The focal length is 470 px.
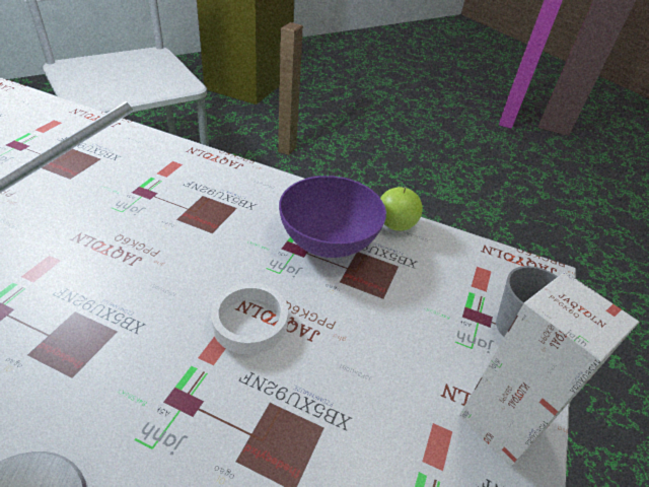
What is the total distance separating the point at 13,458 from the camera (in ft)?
1.455

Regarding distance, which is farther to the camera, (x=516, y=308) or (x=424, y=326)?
(x=424, y=326)

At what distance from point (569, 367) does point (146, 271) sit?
51.9 cm

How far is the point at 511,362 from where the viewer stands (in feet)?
1.424

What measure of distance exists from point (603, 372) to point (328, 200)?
46.51 inches

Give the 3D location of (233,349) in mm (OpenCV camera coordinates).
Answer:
(-108, 126, 561)

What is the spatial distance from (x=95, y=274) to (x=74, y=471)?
0.270m

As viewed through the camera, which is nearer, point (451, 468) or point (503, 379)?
point (503, 379)

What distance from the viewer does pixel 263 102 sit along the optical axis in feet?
8.276

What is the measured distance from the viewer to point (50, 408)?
19.51 inches

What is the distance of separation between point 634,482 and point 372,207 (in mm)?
1083

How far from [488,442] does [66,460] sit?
0.424 m

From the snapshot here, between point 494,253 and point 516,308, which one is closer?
point 516,308

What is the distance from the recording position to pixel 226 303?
1.981ft

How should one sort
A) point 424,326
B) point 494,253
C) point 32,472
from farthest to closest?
point 494,253 → point 424,326 → point 32,472

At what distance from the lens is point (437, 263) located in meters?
0.709

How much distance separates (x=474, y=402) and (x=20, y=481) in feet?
1.452

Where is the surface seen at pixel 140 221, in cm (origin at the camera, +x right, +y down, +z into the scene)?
(-28.0, -3.3, 71.9)

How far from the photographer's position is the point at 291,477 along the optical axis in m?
0.466

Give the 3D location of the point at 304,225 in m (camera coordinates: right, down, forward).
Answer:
(-0.031, -0.028, 0.735)

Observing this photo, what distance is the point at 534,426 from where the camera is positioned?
442mm

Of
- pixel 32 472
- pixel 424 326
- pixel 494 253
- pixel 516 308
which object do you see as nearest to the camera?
pixel 32 472

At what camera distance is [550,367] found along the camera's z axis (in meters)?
0.401
